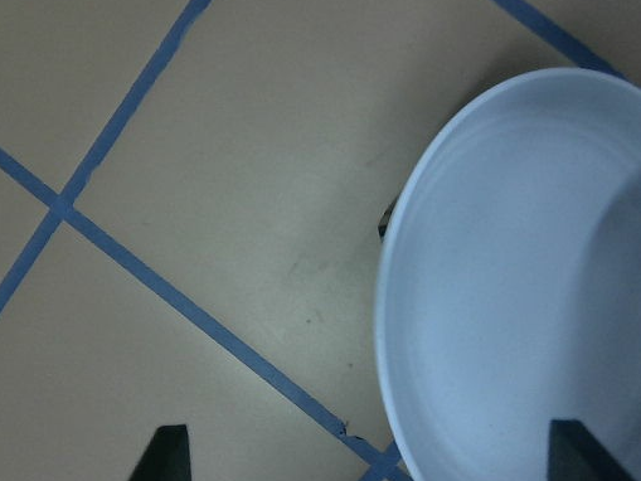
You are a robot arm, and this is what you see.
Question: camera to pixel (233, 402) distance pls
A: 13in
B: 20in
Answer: A

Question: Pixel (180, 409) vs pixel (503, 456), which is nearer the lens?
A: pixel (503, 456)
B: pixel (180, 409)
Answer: A

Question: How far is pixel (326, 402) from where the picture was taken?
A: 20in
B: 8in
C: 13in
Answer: C

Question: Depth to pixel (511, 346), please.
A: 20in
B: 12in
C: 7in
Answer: B

